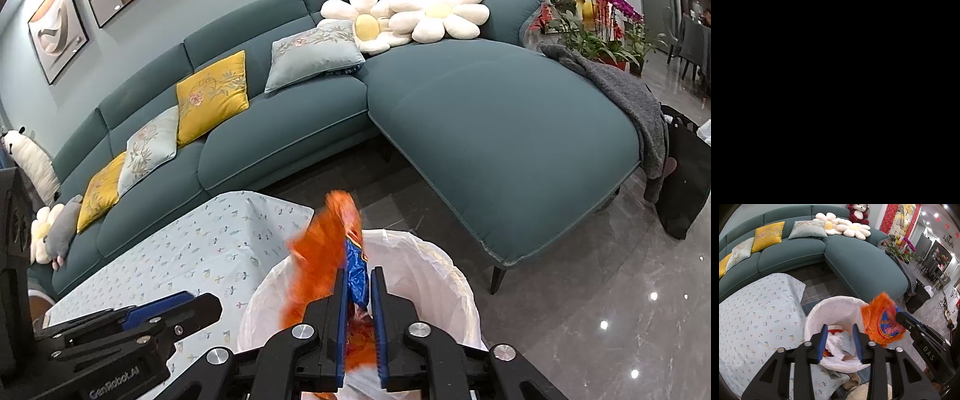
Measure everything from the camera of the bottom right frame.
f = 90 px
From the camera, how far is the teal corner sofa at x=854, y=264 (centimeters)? 61 cm.
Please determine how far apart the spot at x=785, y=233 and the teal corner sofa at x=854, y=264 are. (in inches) 39 in.
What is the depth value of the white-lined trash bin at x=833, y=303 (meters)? 0.33 m.
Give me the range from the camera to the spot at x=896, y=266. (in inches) 29 in.
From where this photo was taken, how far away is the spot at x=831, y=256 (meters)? 0.74 m.
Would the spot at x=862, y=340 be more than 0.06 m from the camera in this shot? Yep.
